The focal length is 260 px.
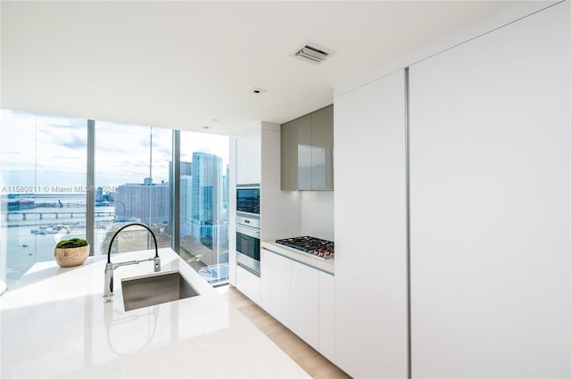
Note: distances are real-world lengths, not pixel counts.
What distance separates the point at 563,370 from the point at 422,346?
64 cm

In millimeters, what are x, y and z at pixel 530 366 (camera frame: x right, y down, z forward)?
(1128, 818, 1204)

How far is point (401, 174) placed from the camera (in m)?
1.74

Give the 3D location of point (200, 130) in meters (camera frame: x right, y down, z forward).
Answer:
(-1.23, -0.85, 3.76)

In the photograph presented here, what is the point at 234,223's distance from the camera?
13.1 feet

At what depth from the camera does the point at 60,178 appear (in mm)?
3207

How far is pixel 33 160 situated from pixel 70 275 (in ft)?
6.79

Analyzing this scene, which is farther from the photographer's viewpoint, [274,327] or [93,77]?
[274,327]

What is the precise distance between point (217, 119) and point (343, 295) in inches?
95.6

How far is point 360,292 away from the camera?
201cm

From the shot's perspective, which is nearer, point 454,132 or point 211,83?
point 454,132

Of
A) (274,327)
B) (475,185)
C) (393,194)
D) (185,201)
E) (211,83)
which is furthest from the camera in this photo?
(185,201)

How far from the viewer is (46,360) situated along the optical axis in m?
0.96

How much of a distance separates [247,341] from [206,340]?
0.17 meters

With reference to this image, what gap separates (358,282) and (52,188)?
3644 millimetres

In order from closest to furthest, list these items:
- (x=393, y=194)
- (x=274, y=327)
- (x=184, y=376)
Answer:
(x=184, y=376) < (x=393, y=194) < (x=274, y=327)

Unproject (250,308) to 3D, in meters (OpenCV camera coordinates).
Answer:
(-0.47, 1.58, 3.47)

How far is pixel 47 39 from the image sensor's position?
5.04ft

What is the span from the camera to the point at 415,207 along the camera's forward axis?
1.66 metres

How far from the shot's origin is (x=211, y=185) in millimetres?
4293

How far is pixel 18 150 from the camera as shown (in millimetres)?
2967

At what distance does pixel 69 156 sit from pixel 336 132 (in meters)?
3.29

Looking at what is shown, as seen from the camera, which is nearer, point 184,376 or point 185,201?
point 184,376
